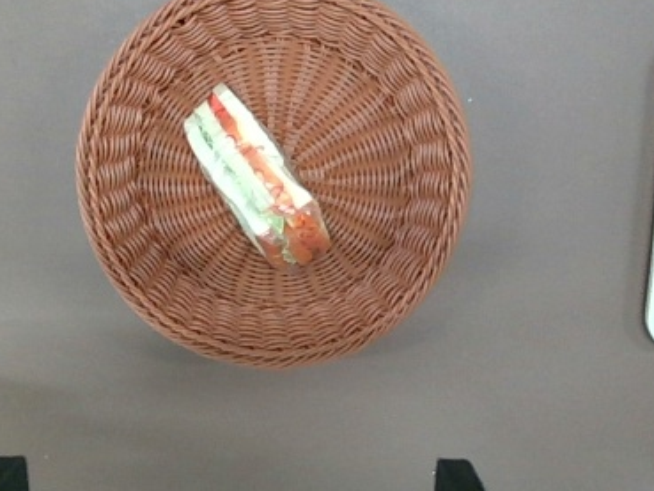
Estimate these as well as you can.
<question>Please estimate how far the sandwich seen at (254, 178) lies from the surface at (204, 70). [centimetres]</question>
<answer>13.0 centimetres</answer>
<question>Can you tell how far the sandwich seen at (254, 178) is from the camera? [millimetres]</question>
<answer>456 millimetres</answer>
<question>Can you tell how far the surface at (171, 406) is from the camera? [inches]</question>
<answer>23.6 inches</answer>
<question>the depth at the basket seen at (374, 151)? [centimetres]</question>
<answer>55.4 centimetres</answer>
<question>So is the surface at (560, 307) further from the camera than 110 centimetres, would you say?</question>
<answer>nope</answer>
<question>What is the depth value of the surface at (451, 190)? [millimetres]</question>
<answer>520 millimetres</answer>
